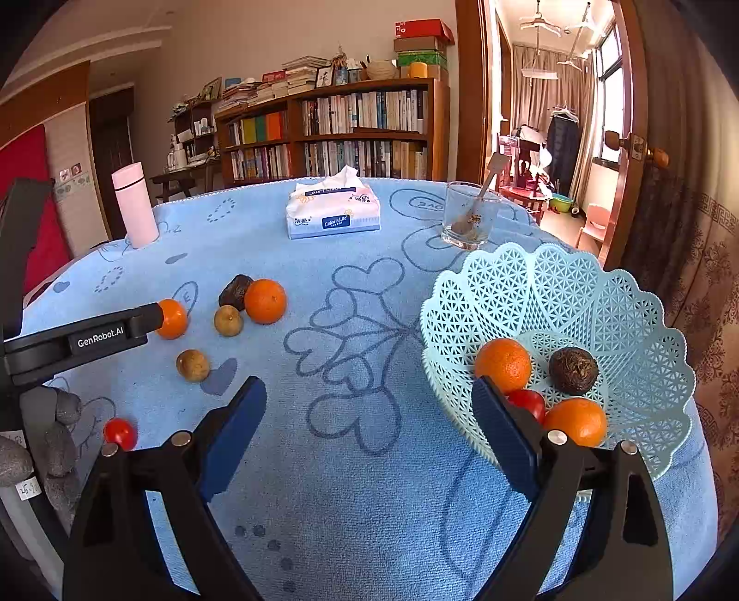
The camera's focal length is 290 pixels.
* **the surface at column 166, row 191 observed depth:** 229.6 centimeters
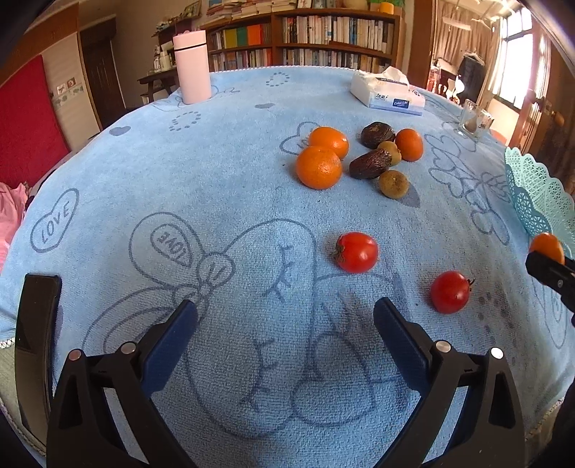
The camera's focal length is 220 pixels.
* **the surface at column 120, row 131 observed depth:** 22.5 centimeters
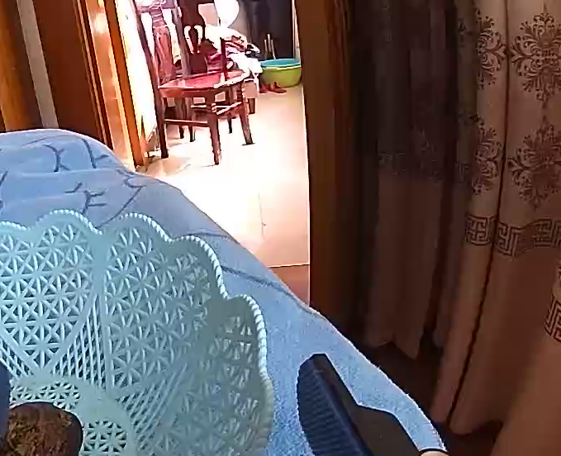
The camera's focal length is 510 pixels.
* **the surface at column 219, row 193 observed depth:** 236.8 centimeters
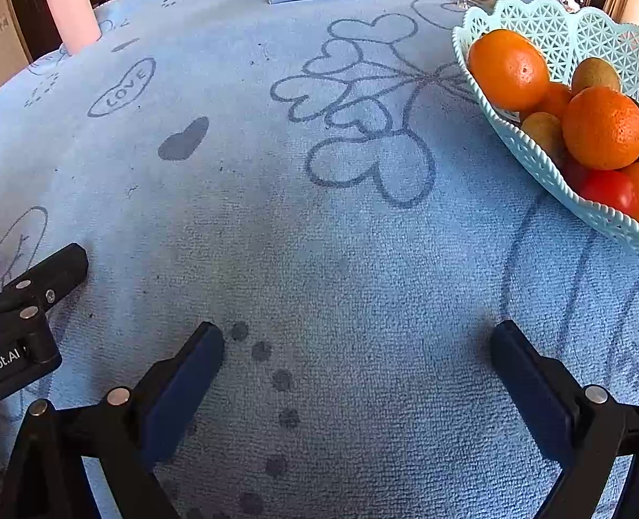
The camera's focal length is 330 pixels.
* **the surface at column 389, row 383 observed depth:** 10.3 centimeters
